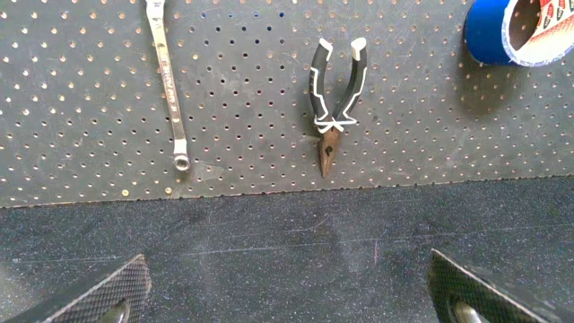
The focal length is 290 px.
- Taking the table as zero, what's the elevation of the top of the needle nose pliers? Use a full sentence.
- The top of the needle nose pliers is 18.0 cm above the table.
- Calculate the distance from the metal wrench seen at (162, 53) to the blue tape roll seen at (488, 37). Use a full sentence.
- The metal wrench seen at (162, 53) and the blue tape roll seen at (488, 37) sit about 32.3 cm from each other.
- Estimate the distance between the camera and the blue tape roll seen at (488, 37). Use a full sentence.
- From the lens, the blue tape roll seen at (488, 37) is about 28.8 cm away.
